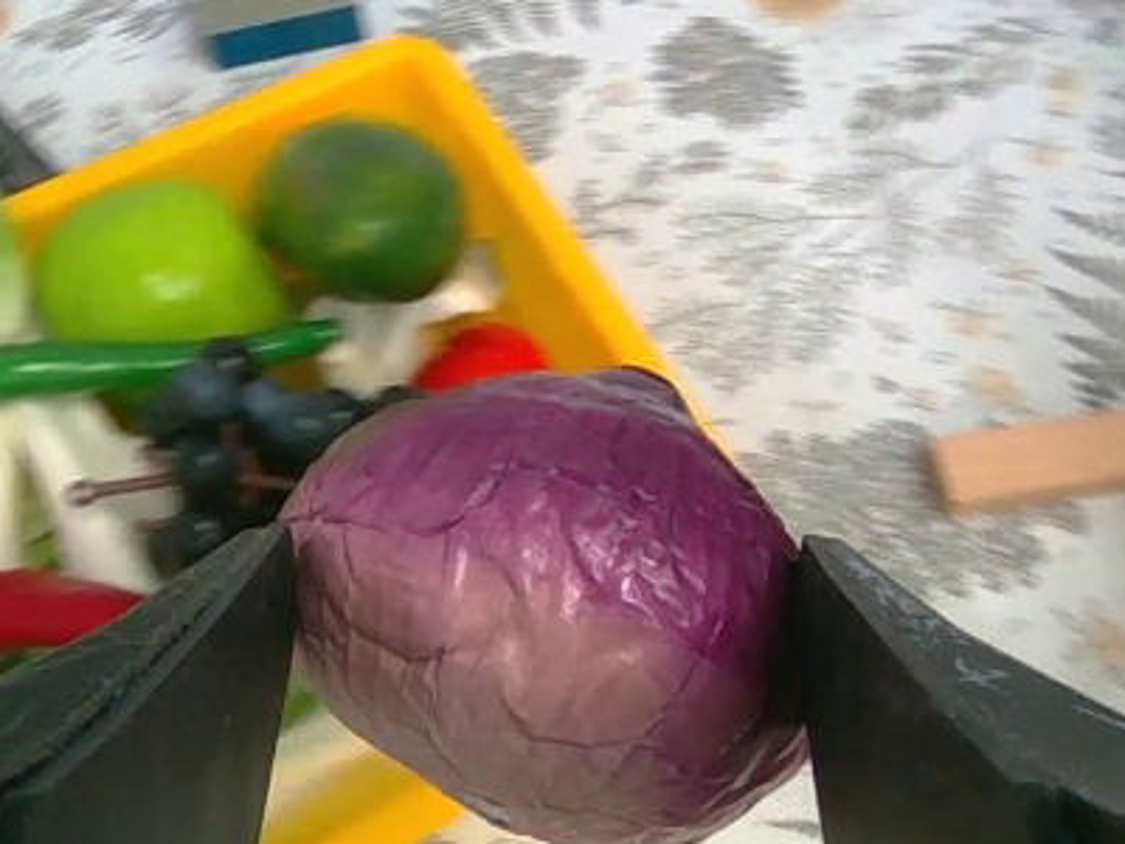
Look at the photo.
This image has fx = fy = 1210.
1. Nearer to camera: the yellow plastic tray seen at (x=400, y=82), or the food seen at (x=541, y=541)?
The food
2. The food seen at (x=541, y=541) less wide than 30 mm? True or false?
False
